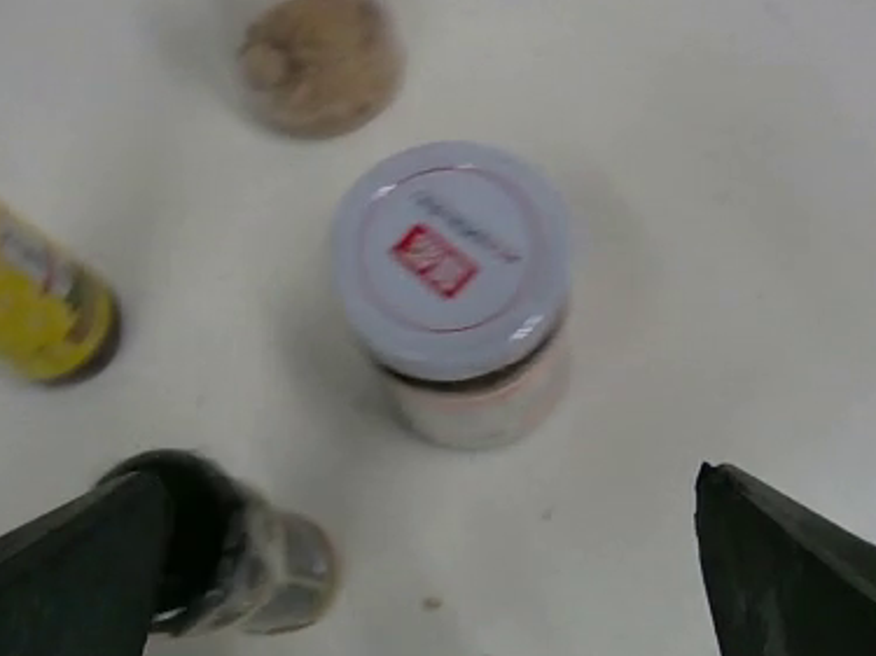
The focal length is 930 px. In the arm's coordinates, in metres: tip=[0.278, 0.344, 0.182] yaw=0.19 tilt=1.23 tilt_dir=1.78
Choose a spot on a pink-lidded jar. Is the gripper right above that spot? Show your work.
Pink-lidded jar: pixel (449, 236)
Going straight down, the gripper lands at: (478, 600)
Error right in the picture ≈ -0.001 m
Error up in the picture ≈ 0.076 m
Picture right, in the arm's axes = (cos(yaw), sin(yaw)) = (cos(0.19), sin(0.19)) = (0.982, 0.189)
Picture up, in the arm's axes = (-sin(yaw), cos(yaw)) = (-0.189, 0.982)
Move = error right × picture right + error up × picture up = -0.001 × (0.982, 0.189) + 0.076 × (-0.189, 0.982) = (-0.015, 0.074) m
New position = tip + move = (0.278, 0.344) + (-0.015, 0.074) = (0.263, 0.418) m
Distance to move = √((-0.015)² + 0.074²) = 0.076 m
Lined up (within 0.02 m)? 0.076 ≥ 0.02, so no
